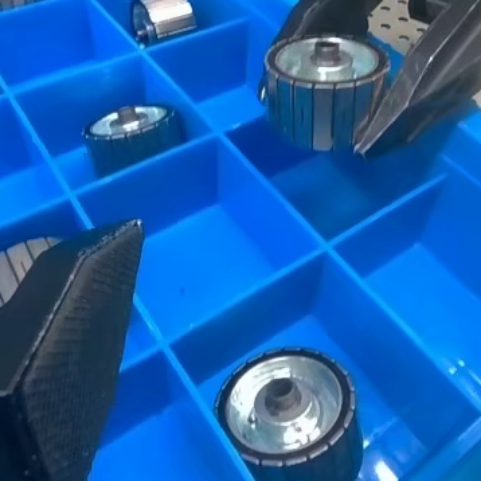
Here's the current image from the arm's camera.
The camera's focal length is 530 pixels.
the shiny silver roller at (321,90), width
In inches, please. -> 1.4in
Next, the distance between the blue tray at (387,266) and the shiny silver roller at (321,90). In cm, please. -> 7.3cm
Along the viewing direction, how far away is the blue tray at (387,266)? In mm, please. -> 188mm
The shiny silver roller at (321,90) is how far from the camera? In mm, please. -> 150mm
